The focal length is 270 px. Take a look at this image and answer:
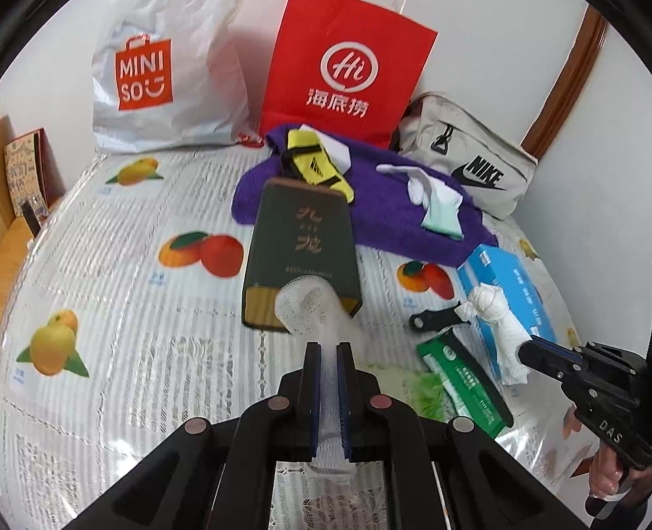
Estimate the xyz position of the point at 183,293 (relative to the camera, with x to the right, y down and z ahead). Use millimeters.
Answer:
(-120, 22, 201)

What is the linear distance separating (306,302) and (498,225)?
20.55 inches

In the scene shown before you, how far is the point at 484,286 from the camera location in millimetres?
179

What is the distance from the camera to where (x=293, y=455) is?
6.2 cm

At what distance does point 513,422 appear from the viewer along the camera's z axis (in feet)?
0.644

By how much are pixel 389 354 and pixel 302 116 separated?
14.59 inches

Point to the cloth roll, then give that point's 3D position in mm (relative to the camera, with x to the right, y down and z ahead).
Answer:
(499, 328), at (128, 45, 163)

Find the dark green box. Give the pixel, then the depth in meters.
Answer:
(303, 246), 0.185 meters

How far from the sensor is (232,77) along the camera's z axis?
0.934ft

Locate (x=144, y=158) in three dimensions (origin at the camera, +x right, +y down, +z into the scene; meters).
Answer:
(-0.259, -0.157, 0.295)

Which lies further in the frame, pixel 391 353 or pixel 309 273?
pixel 391 353

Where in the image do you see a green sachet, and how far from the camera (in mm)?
[461, 375], 217 mm

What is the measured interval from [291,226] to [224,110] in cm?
24.9

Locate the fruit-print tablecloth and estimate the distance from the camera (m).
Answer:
(113, 307), 0.170 m

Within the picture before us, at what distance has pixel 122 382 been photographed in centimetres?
13.8

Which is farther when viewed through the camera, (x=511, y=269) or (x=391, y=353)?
(x=511, y=269)

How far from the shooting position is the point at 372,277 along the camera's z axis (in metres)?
0.274

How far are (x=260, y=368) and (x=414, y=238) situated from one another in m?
0.216

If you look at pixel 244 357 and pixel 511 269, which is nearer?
pixel 244 357

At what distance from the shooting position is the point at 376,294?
26.2 centimetres

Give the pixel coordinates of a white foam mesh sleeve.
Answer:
(307, 309)

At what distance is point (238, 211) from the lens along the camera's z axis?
261mm
